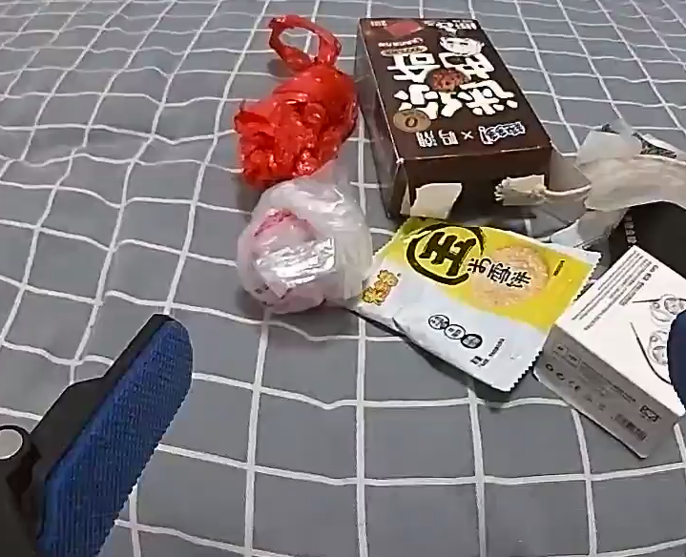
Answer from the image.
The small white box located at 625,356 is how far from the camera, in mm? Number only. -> 224
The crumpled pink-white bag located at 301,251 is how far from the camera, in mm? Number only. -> 261
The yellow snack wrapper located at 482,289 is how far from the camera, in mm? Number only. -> 290
